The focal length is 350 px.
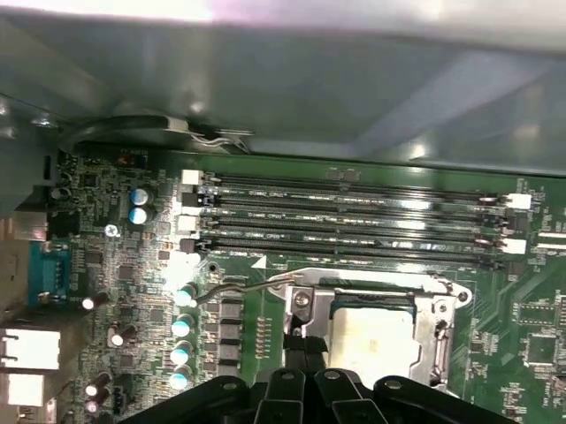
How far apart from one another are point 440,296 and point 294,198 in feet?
0.287

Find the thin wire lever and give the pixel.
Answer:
[240,290]

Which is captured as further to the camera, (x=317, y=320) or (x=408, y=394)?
(x=317, y=320)

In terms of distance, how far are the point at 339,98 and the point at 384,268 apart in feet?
0.367

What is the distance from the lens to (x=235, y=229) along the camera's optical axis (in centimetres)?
17.3

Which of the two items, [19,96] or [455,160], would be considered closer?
[19,96]

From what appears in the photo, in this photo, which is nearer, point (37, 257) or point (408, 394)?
point (408, 394)

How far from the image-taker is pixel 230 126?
13.3 centimetres

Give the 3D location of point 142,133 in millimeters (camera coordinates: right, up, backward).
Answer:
(-57, 34, -143)

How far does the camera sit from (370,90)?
0.078m

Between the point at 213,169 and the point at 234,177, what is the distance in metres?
0.012

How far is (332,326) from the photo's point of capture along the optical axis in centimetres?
17.1

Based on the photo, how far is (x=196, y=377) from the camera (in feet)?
0.588

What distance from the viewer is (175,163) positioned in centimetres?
17.3

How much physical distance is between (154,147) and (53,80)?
8.5cm

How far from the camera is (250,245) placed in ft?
0.573

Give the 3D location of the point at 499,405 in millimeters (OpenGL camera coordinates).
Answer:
(115, -100, -184)

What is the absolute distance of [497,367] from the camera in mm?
182
